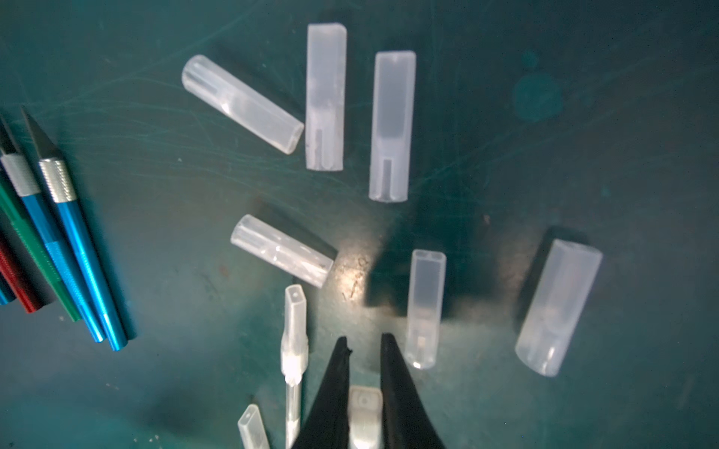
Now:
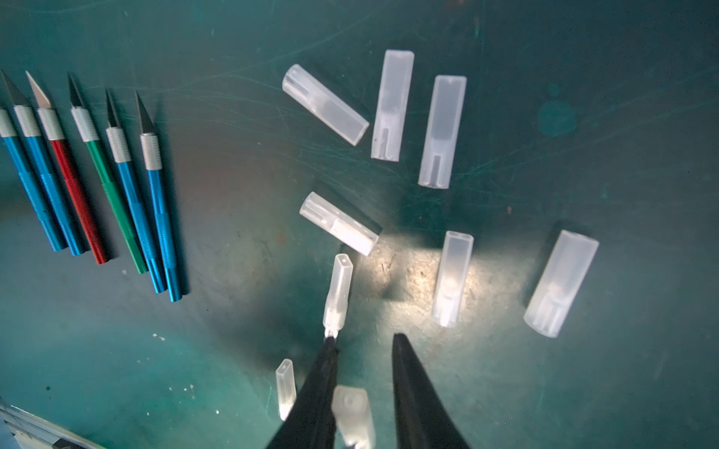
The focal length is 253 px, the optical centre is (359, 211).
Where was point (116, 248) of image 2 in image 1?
[47, 293]
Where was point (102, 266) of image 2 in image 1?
[34, 315]
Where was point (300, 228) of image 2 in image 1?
[244, 257]
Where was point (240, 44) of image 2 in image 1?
[136, 37]
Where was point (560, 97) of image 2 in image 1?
[539, 68]
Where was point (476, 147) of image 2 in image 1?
[438, 144]
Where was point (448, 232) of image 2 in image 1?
[415, 252]
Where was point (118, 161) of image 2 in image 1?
[22, 194]
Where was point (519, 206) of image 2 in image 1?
[498, 214]
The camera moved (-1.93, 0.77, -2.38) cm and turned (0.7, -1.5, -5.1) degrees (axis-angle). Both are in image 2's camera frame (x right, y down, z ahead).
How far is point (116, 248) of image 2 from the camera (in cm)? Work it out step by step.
In image 1: (47, 293)
Lens distortion: small
Corrected for the turn = (47, 293) rotated by (-0.7, 1.5, 5.1) degrees = (56, 267)
Shift in x = 56 - 116 = -60 px
Pixels from centre = 56 - 359 = -303 px
Depth = (focal length * move right - pixels from centre * move ahead) / shift = (253 * (-1.93) - (-303) * (-2.38)) / (-60) = (-488.29 - 721.14) / (-60) = -1209.43 / (-60) = 20.2 cm
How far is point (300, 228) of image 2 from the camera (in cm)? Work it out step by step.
In image 1: (244, 257)
Lens distortion: small
Corrected for the turn = (244, 257) rotated by (-0.7, 1.5, 5.1) degrees = (248, 250)
Shift in x = 248 - 300 = -52 px
Pixels from centre = 248 - 359 = -111 px
Depth = (focal length * move right - pixels from centre * move ahead) / shift = (253 * (-1.93) - (-111) * (-2.38)) / (-52) = (-488.29 - 264.18) / (-52) = -752.47 / (-52) = 14.5 cm
